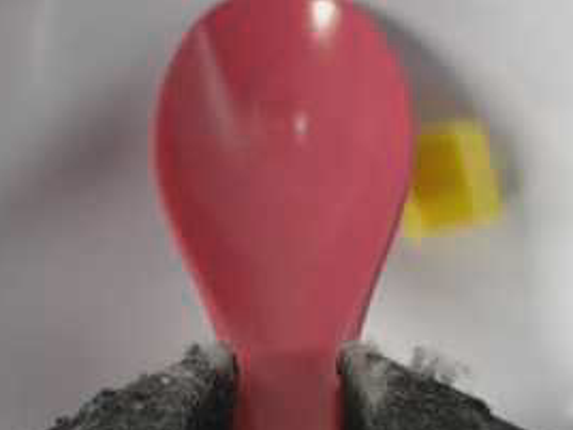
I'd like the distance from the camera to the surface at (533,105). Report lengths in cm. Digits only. 22.7
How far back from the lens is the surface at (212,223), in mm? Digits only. 182
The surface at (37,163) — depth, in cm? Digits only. 21.7
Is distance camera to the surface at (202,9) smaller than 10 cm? No.
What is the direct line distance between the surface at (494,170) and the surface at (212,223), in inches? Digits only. 2.5
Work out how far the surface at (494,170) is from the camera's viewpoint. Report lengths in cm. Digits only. 22.7
